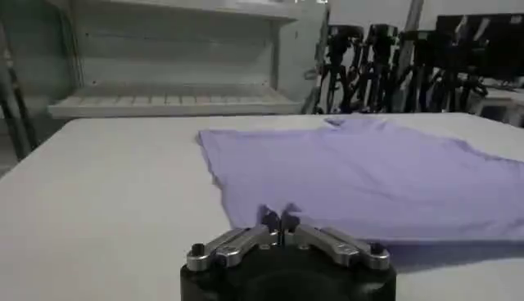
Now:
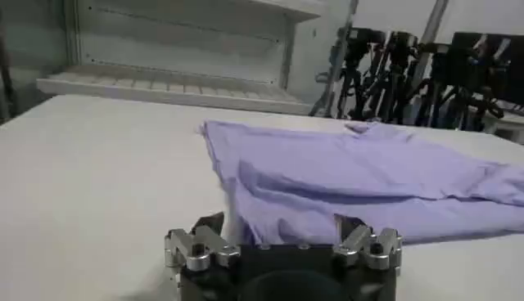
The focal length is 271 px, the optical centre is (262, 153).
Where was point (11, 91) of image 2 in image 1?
[27, 119]
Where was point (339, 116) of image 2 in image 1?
[328, 110]
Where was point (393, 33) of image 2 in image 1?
[371, 26]
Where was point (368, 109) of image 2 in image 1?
[355, 100]
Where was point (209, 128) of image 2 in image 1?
[203, 137]
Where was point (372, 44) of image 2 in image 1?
[353, 39]
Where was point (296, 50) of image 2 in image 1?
[283, 51]
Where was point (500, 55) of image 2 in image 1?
[481, 35]
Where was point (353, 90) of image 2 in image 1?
[339, 84]
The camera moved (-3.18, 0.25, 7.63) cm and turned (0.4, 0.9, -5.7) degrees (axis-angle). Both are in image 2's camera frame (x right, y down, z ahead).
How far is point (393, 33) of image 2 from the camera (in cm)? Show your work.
Same point in image 1: (371, 26)
Lens distortion: small
Without the rotation = (371, 26) rotated by (-0.4, -0.9, 5.7) degrees = (378, 40)
Disparity in x = 378 - 393 = -15 px
Pixels from centre = 378 - 262 = 116 px
Depth = (focal length × move right - pixels from centre × move ahead) / disparity = (271 × (-3.18) - 116 × 7.63) / (-15) = (-861.78 - 885.08) / (-15) = -1746.86 / (-15) = 116.5 cm
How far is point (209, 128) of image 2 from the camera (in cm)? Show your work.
Same point in image 1: (203, 137)
Lens distortion: small
Without the rotation = (203, 137) rotated by (-0.4, -0.9, 5.7) degrees = (200, 133)
Disparity in x = 200 - 209 = -9 px, too small to triangulate
Estimated depth ≈ 45.0 cm
